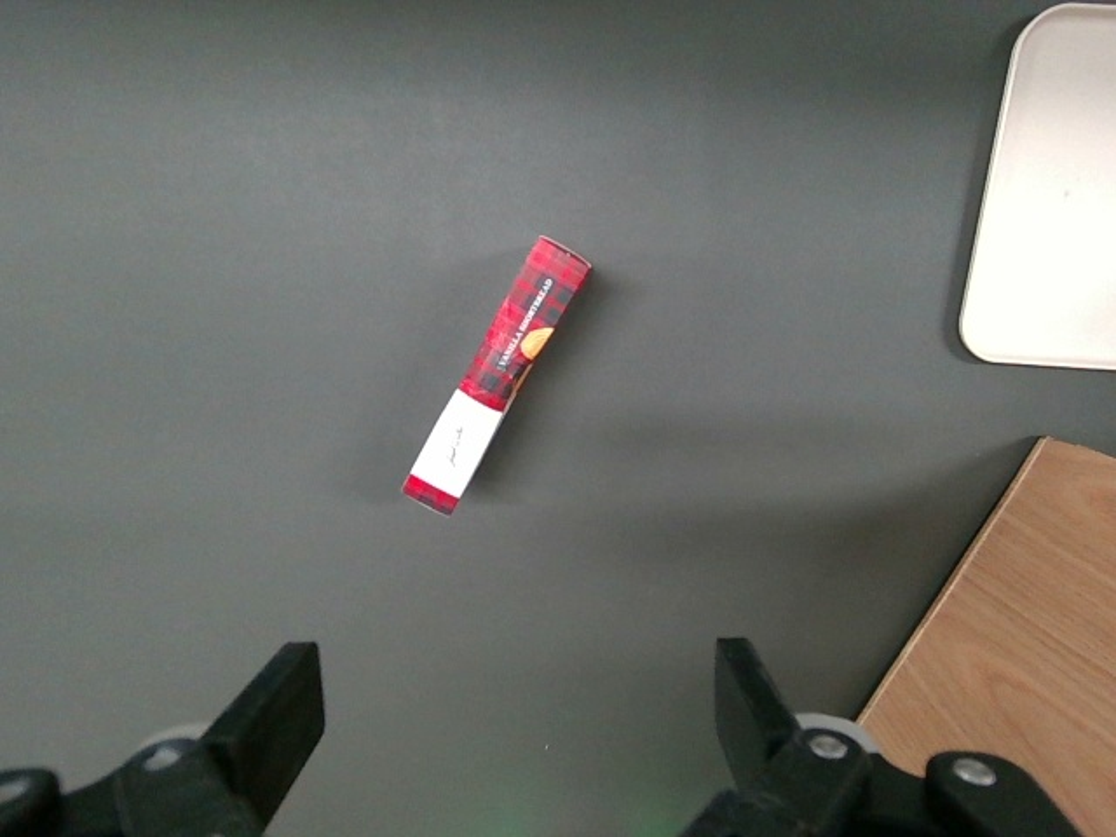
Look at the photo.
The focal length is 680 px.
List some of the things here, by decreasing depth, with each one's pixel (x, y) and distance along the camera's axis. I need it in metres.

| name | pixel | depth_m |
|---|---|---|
| white plastic tray | [1041, 290] | 0.535 |
| red plaid box | [551, 274] | 0.448 |

